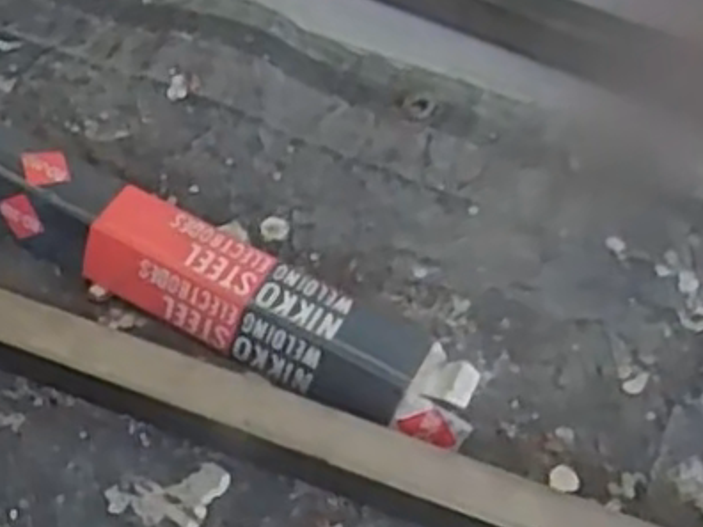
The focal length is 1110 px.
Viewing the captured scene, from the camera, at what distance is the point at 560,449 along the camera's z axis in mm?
658

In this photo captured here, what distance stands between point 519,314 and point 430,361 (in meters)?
0.103

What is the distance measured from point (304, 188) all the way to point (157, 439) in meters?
0.209

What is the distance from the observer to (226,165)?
736 mm

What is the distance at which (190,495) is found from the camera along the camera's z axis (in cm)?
59.6

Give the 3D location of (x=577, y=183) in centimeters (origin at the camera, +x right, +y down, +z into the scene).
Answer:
(14.8, -5.1, 79.0)

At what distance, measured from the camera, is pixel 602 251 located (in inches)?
29.67

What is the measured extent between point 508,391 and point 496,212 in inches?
5.26

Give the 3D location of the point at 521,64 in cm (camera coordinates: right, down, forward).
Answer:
(11.6, -13.8, 83.5)

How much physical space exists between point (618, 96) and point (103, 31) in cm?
36.5

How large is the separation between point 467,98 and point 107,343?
1.078ft

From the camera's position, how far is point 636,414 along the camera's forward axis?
0.679m

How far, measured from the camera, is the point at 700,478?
66.6cm

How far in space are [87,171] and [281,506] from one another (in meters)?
0.233

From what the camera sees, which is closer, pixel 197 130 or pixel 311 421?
pixel 311 421

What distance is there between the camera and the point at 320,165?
75.6 cm

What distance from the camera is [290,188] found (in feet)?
2.419

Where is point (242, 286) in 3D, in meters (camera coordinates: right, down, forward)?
(-0.062, 0.013, 0.636)

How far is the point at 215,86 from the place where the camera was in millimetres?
763
